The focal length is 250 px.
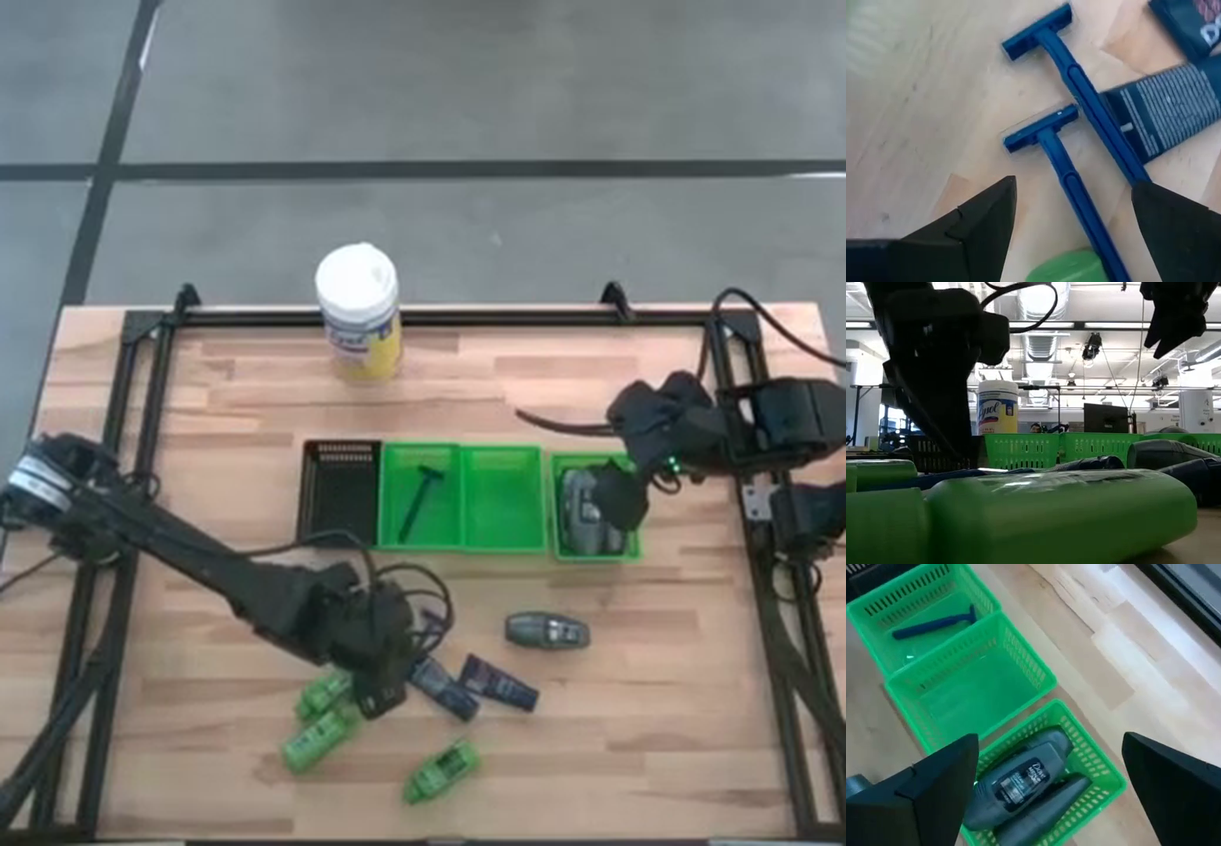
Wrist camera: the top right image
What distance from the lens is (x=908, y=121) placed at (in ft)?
0.41

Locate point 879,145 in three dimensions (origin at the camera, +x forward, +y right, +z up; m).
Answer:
(0.125, -0.073, -0.002)

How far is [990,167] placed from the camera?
0.423ft

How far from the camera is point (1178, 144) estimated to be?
0.13 metres

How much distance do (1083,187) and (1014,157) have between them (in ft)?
0.12

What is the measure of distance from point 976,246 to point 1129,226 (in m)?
0.10

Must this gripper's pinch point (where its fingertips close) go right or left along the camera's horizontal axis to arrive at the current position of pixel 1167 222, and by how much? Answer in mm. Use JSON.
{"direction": "right", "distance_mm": 24}

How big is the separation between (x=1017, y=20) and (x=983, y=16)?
1.7 cm

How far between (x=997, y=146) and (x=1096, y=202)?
0.06 metres

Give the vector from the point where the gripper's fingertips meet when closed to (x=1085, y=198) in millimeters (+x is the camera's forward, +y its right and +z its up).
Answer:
(13, 7, -8)

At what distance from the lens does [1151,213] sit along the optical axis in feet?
0.28

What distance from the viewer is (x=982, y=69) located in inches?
5.11

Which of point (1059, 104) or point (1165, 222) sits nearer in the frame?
point (1165, 222)

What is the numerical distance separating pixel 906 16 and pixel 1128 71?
0.12m

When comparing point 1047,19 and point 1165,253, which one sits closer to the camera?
point 1165,253

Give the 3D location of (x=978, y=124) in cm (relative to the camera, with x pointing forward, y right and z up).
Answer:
(12.9, -2.7, 0.8)

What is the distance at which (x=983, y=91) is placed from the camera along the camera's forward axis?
0.425ft

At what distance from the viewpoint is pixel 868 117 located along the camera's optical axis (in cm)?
12.5

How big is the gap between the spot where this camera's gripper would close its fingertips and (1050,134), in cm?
2.8

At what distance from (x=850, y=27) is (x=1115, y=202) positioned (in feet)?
0.51

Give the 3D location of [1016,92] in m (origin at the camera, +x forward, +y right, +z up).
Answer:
(0.131, -0.008, 0.025)

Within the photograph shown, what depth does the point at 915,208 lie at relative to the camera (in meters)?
0.13

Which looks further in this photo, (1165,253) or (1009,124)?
(1009,124)

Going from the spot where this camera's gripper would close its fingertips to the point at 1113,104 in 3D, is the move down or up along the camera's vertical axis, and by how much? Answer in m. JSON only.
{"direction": "up", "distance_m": 0.040}

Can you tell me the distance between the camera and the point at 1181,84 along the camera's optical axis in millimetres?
124
